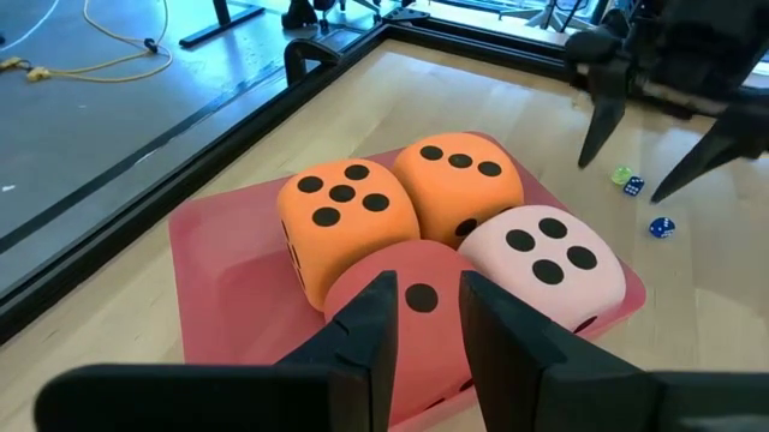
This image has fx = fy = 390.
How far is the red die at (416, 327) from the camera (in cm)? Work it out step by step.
Actual size ≈ 8.5 cm
Edges: (378, 251), (450, 394)
Size in the image = √((450 − 378)² + (394 − 251)²) = 160 px
Distance = focal length × actual size / size in the image = 390 × 8.5 / 160 = 20.7 cm
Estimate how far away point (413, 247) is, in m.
0.231
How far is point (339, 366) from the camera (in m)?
0.058
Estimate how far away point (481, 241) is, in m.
0.235
